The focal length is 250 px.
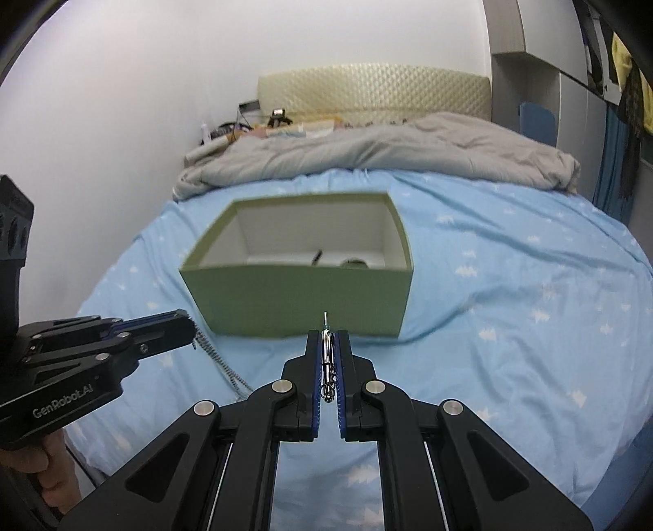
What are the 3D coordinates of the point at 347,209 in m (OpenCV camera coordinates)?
(0.034, -0.092, 0.359)

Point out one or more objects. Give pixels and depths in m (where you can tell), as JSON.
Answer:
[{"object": "limp bead chain", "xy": [222, 361]}, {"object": "slippery metal earring", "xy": [326, 360], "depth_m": 0.105}]

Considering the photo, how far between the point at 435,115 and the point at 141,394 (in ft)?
5.04

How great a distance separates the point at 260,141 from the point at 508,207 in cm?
107.4

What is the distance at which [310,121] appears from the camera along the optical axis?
57.17 inches

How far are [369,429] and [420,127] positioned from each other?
1389 mm

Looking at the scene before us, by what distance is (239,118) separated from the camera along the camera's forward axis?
1602 millimetres

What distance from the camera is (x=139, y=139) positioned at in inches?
36.01

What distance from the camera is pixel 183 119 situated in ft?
4.08

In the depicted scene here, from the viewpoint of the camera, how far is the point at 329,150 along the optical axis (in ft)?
2.34

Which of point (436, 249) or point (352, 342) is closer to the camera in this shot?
point (352, 342)

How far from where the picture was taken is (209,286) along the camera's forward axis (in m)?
0.24

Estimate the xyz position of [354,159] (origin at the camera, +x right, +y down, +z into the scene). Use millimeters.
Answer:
(93, -349, 716)

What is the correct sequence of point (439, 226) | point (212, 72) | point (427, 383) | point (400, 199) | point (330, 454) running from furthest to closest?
point (212, 72)
point (400, 199)
point (439, 226)
point (427, 383)
point (330, 454)

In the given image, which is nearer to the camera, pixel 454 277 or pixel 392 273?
pixel 392 273

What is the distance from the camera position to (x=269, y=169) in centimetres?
72.4

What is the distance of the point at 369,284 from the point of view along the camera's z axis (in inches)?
8.81

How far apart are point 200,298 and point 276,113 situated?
5.137 ft
